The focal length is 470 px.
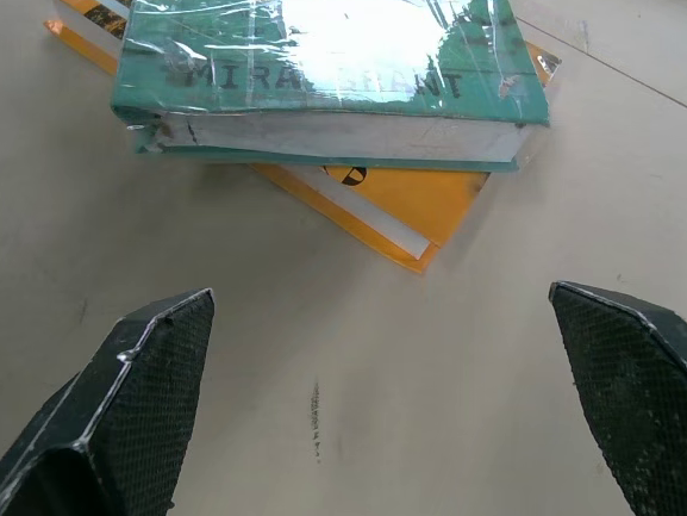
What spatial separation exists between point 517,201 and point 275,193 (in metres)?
0.12

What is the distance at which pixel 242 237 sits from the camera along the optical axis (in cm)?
20.1

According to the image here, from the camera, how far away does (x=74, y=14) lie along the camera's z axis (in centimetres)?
21.6

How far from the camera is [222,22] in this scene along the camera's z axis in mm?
188

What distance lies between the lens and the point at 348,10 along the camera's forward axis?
0.20 meters

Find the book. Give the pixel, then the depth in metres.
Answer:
(323,48), 0.190 metres

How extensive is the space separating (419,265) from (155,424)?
0.483 ft

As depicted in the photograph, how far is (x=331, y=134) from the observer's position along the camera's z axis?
0.613 ft

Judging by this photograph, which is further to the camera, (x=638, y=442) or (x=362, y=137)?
(x=362, y=137)

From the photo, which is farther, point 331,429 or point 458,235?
point 458,235

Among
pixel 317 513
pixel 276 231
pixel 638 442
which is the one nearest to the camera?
pixel 638 442

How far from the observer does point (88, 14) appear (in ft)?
0.69

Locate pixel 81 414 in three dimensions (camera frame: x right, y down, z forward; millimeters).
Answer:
(-33, 20, 59)

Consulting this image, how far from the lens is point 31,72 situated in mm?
231

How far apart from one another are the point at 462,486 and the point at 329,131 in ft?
0.45

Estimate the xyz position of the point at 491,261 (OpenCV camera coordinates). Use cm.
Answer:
(6.6, 0.2, 21.2)

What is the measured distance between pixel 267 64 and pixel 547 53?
0.19 metres

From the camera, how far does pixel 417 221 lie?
203 mm
